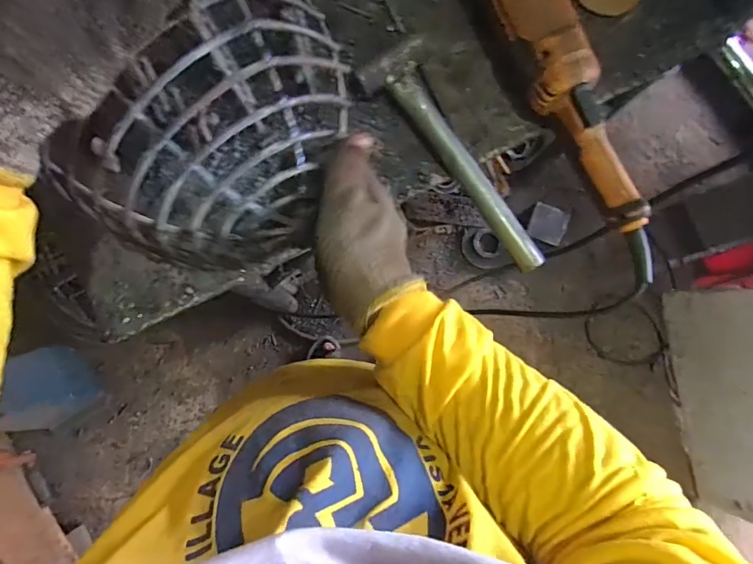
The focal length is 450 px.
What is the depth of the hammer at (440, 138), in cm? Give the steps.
Edges: (400, 41), (528, 272)
True size across the line of sight ≈ 24.4 cm
Size in pixels = √((528 − 400)² + (272 − 41)²) = 264 px
Depth = focal length × true size / size in pixels = 450 × 24.4 / 264 = 41.6 cm
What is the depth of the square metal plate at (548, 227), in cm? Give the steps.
Edges: (529, 218), (566, 231)
True size across the line of sight ≈ 11.1 cm
Size in pixels = √((566 − 529)² + (231 − 218)²) = 39 px
Depth = focal length × true size / size in pixels = 450 × 11.1 / 39 = 128.1 cm
